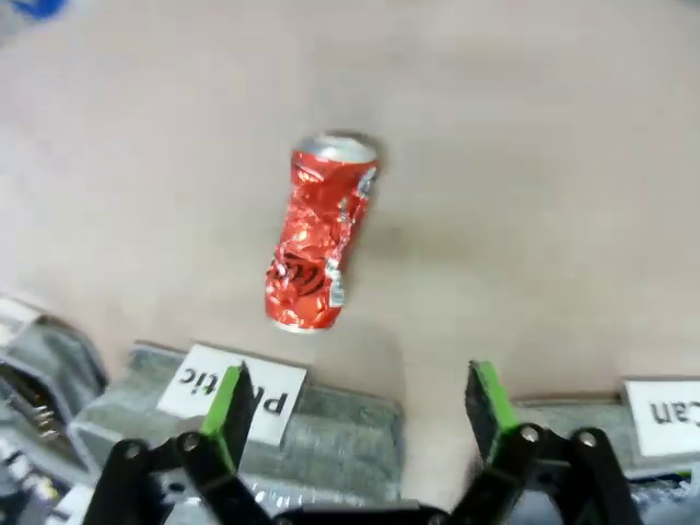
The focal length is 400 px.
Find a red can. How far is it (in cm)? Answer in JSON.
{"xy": [318, 234], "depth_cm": 24.7}
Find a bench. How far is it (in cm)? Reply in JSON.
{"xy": [547, 197], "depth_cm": 24.2}
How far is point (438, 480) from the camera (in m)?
0.352
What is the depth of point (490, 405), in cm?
11.0
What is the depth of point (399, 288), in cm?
28.7
